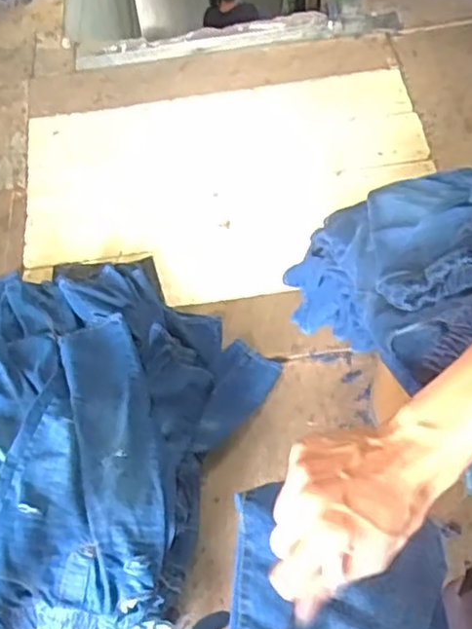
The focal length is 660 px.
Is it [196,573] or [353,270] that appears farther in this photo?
[196,573]

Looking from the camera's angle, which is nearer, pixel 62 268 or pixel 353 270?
pixel 353 270

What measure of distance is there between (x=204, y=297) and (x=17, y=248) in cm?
58.3

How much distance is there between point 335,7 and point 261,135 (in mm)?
819

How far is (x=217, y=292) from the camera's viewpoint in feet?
6.507

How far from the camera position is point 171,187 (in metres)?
2.047

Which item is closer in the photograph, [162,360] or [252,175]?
[162,360]

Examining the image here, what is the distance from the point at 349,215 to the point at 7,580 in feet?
2.863

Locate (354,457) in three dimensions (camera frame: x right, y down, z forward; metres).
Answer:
(0.079, 0.095, 0.445)

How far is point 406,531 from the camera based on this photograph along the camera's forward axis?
1.446 ft

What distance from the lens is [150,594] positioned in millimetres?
1160

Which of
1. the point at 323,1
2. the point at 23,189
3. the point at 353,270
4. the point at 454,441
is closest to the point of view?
the point at 454,441

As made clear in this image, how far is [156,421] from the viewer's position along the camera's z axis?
1419mm

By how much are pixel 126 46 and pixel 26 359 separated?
4.618 ft

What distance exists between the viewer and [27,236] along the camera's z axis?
77.39 inches

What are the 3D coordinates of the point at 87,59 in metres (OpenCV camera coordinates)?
(-0.536, -0.918, 2.390)

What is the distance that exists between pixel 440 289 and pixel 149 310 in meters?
1.013

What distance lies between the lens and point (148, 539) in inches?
46.75

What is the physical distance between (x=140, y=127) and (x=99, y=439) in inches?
48.87

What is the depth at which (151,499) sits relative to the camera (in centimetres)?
123.6

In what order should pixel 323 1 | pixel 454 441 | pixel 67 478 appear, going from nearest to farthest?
pixel 454 441
pixel 67 478
pixel 323 1

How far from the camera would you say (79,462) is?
124.3 cm

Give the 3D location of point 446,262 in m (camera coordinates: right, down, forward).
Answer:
(0.258, -0.064, 0.836)
